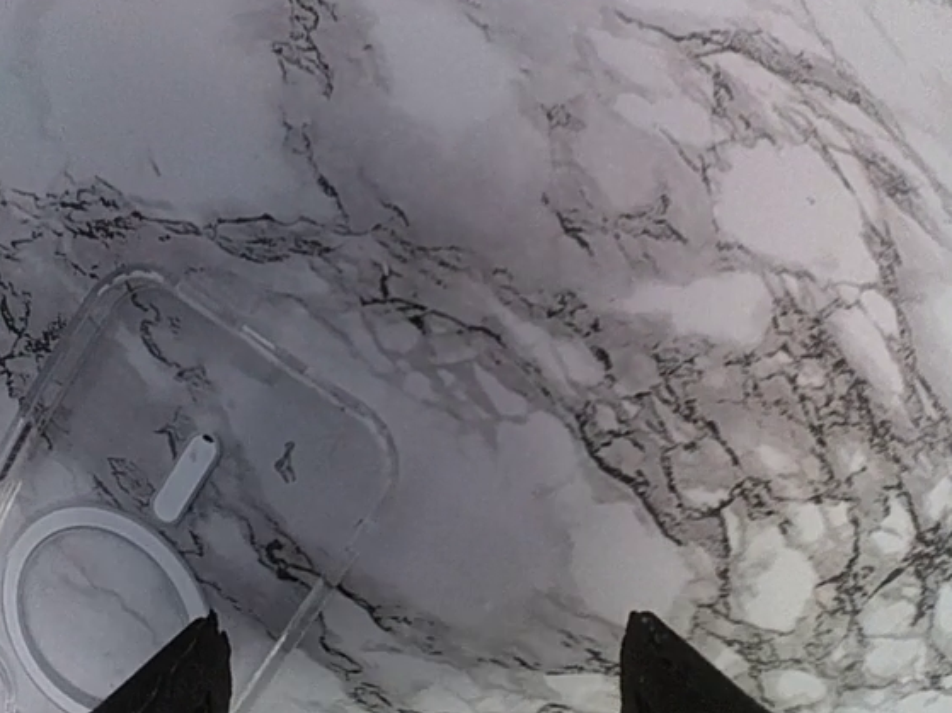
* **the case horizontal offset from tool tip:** left 7.6 cm
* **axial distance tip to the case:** 1.7 cm
